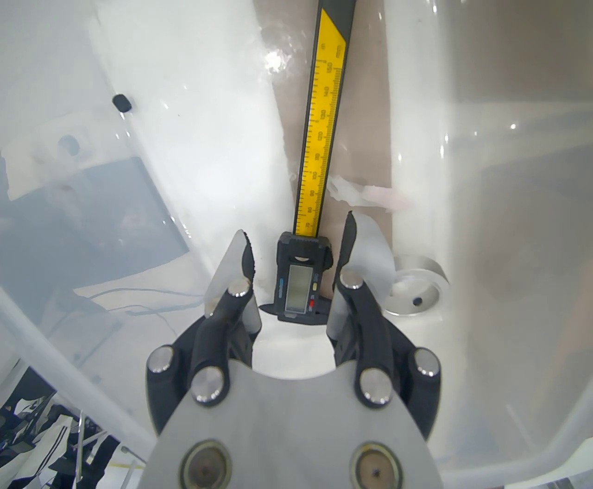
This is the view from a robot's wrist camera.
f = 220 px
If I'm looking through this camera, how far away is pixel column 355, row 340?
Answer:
That's 6.9 centimetres.
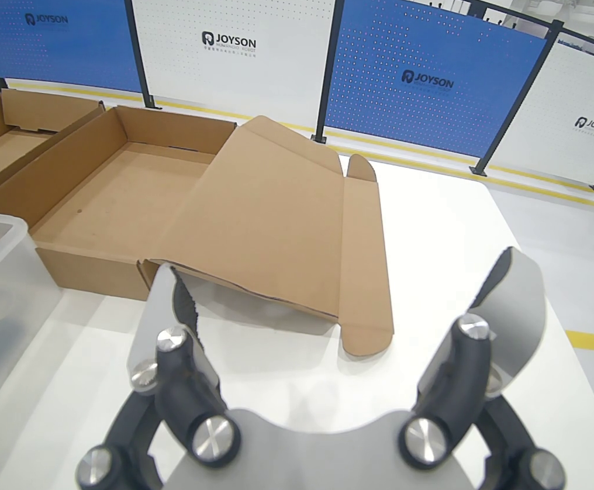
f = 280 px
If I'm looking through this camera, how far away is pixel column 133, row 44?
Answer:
That's 218.9 centimetres.
